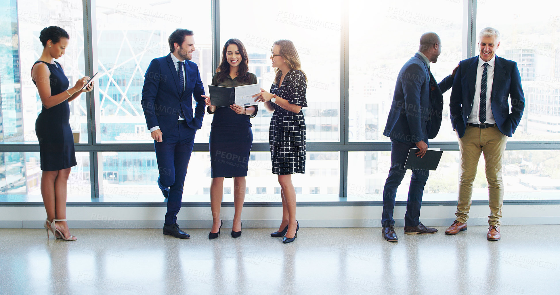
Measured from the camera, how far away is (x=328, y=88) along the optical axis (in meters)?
3.40

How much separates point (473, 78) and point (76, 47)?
3423 mm

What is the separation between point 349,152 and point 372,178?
1.10 feet

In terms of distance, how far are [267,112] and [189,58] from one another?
2.81 ft

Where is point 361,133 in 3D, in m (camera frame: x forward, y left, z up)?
(3.45, -0.76, 0.13)

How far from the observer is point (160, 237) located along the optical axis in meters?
3.12

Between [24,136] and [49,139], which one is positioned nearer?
[49,139]

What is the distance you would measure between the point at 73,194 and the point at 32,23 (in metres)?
1.60

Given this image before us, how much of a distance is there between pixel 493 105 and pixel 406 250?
133cm

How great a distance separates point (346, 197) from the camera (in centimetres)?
349

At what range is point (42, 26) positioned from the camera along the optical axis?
331 cm

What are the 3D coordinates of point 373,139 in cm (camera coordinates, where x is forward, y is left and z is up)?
(346, -87, 7)

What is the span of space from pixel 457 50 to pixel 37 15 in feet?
12.4

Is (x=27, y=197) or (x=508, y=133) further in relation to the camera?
(x=27, y=197)

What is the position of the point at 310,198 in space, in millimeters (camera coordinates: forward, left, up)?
(3475, -282, -480)

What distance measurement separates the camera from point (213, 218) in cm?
315

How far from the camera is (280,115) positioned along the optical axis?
2.94m

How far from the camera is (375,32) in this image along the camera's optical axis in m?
3.33

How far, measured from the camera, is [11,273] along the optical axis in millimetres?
2447

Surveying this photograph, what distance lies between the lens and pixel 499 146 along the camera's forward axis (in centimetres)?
301
